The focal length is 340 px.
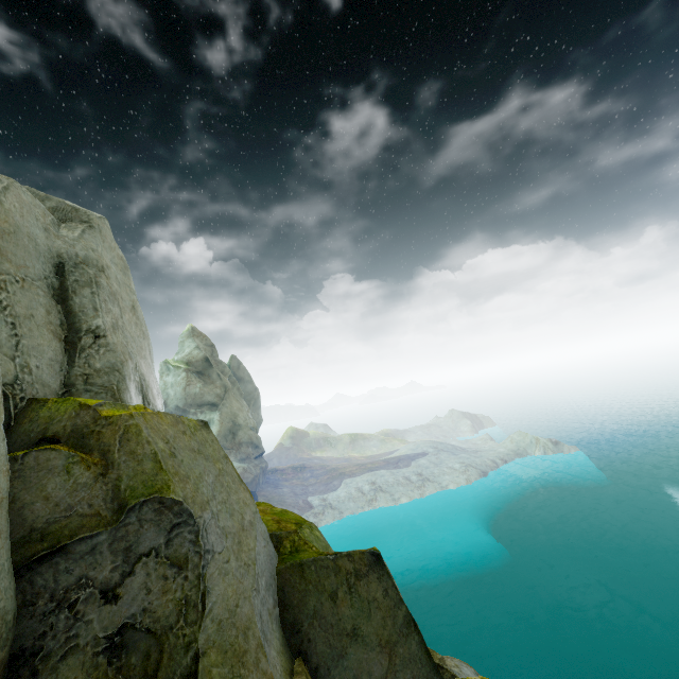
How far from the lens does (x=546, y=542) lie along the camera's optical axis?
4678cm

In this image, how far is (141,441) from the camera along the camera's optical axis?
7.36 meters

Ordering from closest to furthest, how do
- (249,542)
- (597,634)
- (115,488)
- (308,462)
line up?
(115,488)
(249,542)
(597,634)
(308,462)

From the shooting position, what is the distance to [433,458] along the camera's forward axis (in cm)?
5766

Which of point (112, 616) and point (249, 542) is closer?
point (112, 616)

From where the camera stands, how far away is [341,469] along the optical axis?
57.8 meters

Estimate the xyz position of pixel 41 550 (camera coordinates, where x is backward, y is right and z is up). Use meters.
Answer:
(-5.51, -4.83, -3.42)

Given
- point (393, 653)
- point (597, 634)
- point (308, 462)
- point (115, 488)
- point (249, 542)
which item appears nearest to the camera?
point (115, 488)

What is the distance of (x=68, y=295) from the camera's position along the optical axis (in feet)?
33.7

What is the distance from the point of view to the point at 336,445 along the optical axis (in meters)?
79.0

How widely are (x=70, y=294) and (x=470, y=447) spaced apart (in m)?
74.2

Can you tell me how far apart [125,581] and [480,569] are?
3937 cm

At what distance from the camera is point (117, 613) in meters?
5.89

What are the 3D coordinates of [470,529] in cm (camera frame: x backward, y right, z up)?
(-3866, 1492, -2168)

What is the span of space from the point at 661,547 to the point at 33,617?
60.6m

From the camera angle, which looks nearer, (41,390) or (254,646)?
(254,646)

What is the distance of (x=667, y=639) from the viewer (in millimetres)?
29250

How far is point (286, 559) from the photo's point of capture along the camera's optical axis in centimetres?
955

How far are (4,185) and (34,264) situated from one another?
2.04m

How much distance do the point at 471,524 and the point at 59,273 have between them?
1767 inches

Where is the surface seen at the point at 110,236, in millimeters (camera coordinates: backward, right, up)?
(-14453, -9733, 4404)

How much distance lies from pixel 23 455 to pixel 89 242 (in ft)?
29.1

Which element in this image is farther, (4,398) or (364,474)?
(364,474)
